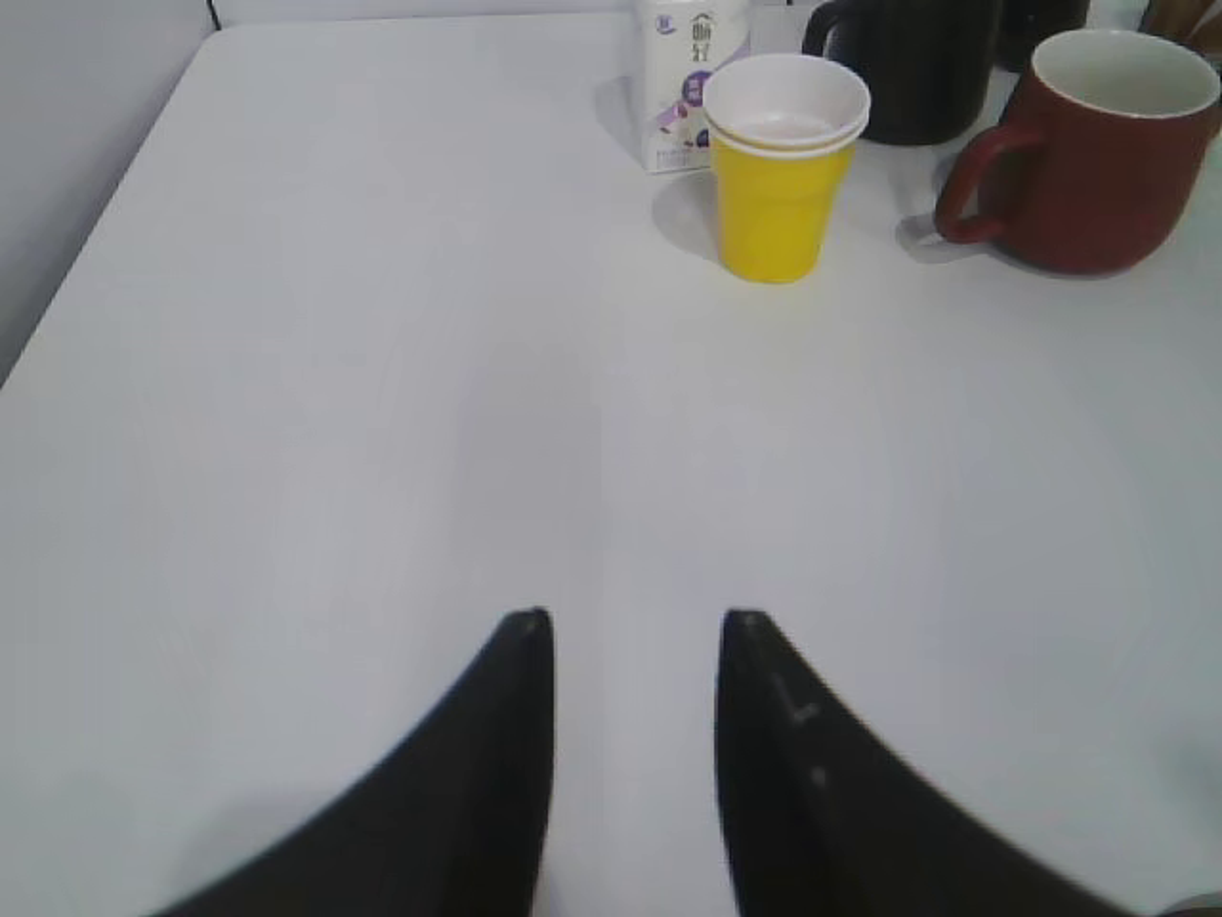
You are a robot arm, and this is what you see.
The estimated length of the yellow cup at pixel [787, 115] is 100 millimeters.
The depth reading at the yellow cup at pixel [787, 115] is 437 millimeters.
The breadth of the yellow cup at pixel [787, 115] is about 57 millimeters.
